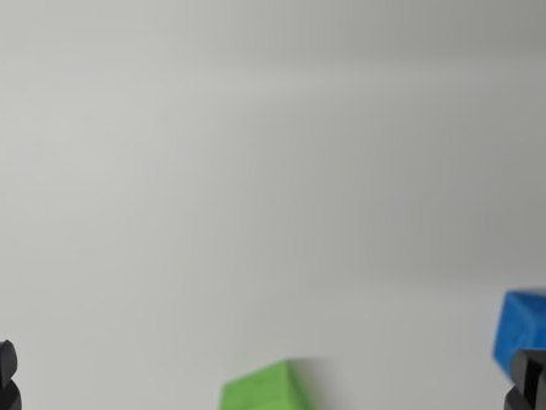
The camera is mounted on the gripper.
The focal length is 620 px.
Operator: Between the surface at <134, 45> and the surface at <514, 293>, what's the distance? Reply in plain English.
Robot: Going straight from the surface at <134, 45> to the surface at <514, 293> covers 316 millimetres.
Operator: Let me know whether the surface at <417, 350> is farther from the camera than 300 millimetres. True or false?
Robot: True
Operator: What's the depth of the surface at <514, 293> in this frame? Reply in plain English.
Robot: The camera is separated from the surface at <514, 293> by 446 millimetres.
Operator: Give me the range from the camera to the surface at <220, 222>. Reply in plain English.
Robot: The picture puts the surface at <220, 222> at a depth of 440 millimetres.
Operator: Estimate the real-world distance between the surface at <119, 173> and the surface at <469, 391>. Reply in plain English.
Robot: The surface at <469, 391> lies at a distance from the surface at <119, 173> of about 305 millimetres.
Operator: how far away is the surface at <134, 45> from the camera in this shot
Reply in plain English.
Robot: Along the camera's viewing axis, the surface at <134, 45> is 410 millimetres out.
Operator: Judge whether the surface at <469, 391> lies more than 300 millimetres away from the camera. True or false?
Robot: True
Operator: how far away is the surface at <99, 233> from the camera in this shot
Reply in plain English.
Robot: From the viewpoint of this photo, the surface at <99, 233> is 445 millimetres away.
